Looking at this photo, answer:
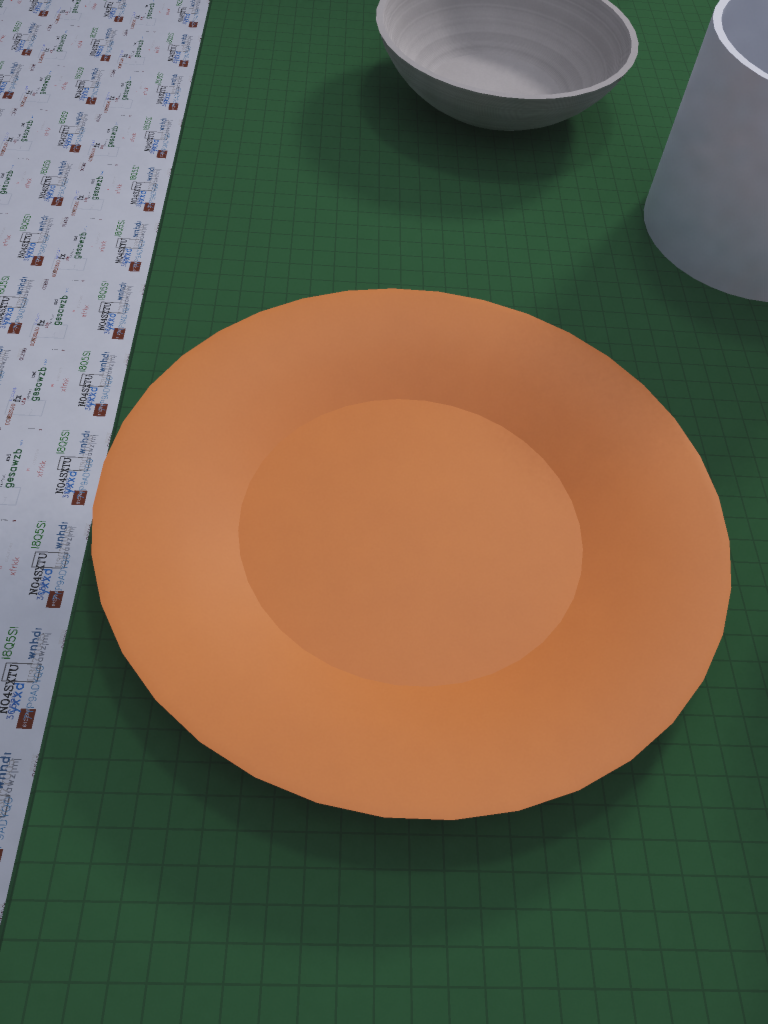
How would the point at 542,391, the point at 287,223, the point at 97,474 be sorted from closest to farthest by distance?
the point at 542,391 → the point at 287,223 → the point at 97,474

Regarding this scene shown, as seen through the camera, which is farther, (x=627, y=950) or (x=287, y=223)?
(x=287, y=223)

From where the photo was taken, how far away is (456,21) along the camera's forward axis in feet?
1.457

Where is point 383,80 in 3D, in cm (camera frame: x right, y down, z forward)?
(0.0, -20.5, 43.5)

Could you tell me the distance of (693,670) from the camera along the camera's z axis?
24.5cm

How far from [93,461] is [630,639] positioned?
3.853ft

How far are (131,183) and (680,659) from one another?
1.678 metres

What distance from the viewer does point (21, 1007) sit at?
203 millimetres

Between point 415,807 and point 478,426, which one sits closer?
point 415,807

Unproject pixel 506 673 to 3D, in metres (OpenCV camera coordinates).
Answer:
(0.034, 0.045, 0.254)

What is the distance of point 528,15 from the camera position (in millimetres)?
445

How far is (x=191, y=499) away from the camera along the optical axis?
0.274 meters

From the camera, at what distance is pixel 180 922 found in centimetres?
21.6

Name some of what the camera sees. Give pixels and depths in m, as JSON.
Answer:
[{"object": "plate", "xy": [411, 554], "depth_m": 0.276}]

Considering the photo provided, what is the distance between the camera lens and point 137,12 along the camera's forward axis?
2.050 meters

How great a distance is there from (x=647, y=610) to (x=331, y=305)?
5.83 inches

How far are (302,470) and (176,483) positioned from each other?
1.58 inches

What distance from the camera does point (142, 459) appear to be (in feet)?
0.901
